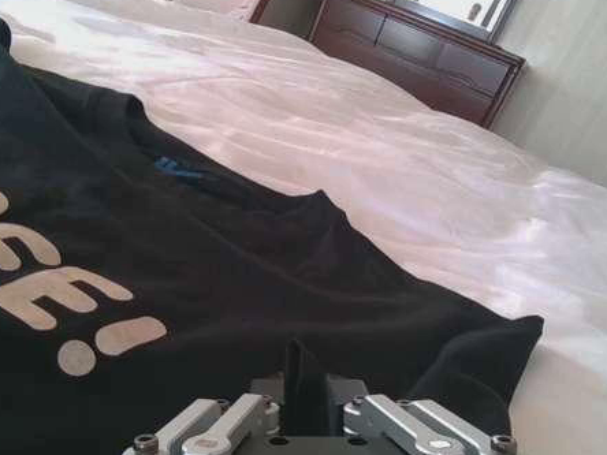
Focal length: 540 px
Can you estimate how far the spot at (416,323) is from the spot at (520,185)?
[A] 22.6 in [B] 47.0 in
[A] 22.6 in
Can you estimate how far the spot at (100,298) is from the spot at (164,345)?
1.4 in.
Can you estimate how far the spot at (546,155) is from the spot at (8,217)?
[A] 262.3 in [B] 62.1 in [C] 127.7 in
[C] 127.7 in
